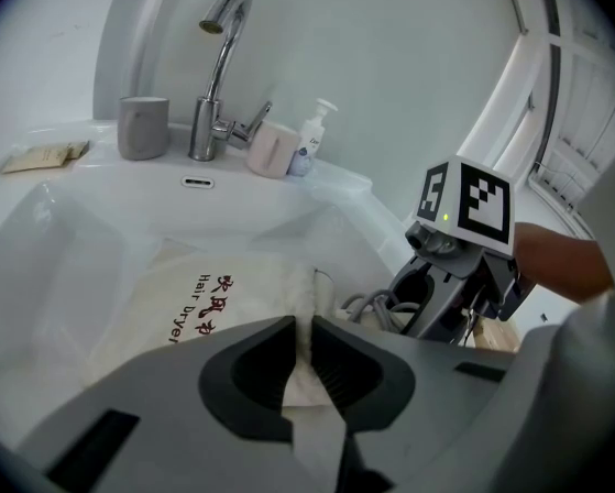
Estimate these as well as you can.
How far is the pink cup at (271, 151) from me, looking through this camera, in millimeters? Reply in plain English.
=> The depth at the pink cup at (271, 151) is 252 mm.
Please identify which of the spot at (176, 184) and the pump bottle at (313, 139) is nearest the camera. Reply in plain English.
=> Of the spot at (176, 184) and the pump bottle at (313, 139), the lower depth value goes to the spot at (176, 184).
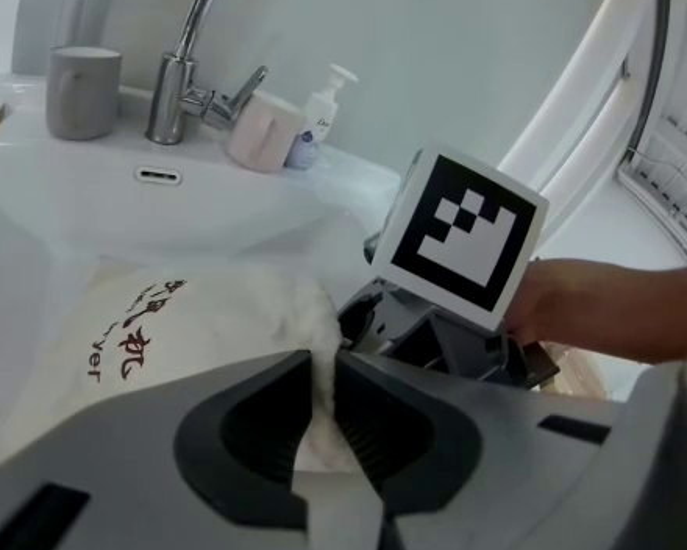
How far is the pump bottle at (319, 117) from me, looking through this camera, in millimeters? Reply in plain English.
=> The depth at the pump bottle at (319, 117) is 290 mm.
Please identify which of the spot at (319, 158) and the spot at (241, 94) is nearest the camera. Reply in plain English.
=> Of the spot at (319, 158) and the spot at (241, 94), the lower depth value goes to the spot at (241, 94).
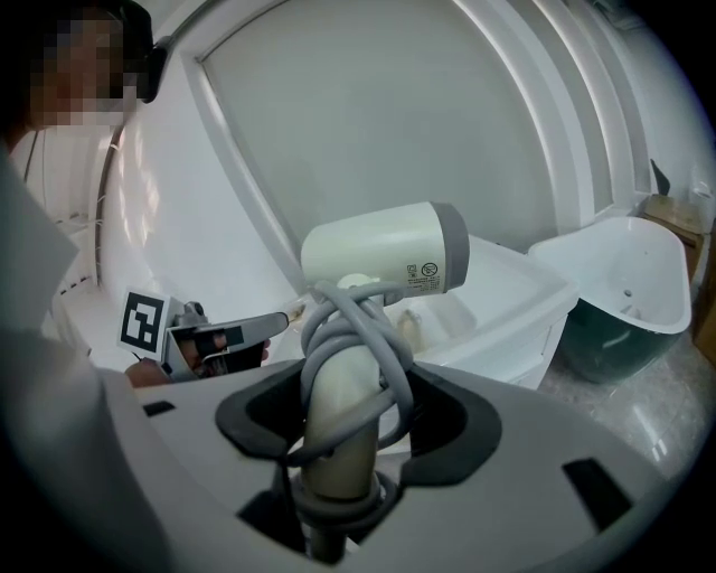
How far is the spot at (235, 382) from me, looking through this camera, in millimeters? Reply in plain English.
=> The depth at the spot at (235, 382) is 61 mm.
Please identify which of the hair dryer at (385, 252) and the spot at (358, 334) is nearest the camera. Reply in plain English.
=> Of the hair dryer at (385, 252) and the spot at (358, 334), the lower depth value goes to the spot at (358, 334).
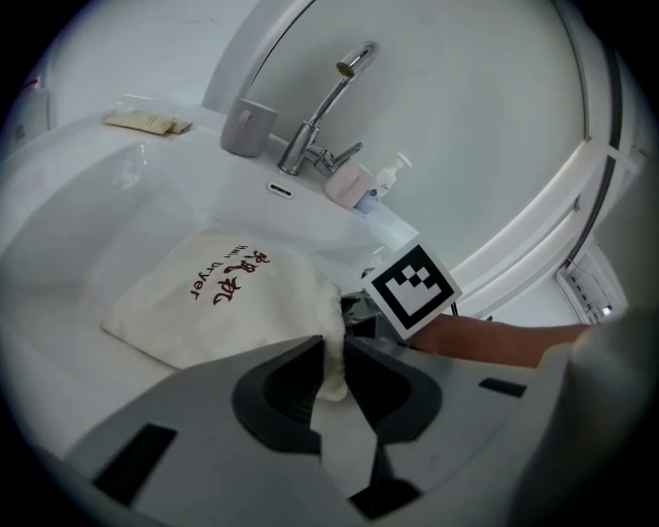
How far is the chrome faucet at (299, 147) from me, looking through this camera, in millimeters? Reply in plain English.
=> The depth at the chrome faucet at (299, 147) is 255 mm.
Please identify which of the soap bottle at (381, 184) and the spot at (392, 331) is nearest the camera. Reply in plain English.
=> Of the soap bottle at (381, 184) and the spot at (392, 331), the lower depth value goes to the spot at (392, 331).
